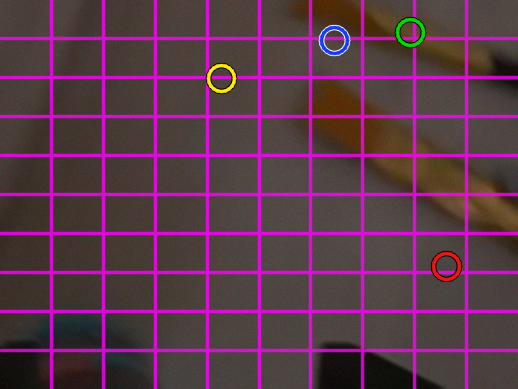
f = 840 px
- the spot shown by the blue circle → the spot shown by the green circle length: 1.6 centimetres
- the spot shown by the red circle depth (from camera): 20.3 centimetres
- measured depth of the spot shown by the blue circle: 19.3 centimetres
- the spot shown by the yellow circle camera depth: 18.6 centimetres
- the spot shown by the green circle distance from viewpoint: 19.4 centimetres
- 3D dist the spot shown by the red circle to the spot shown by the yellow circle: 6.8 centimetres
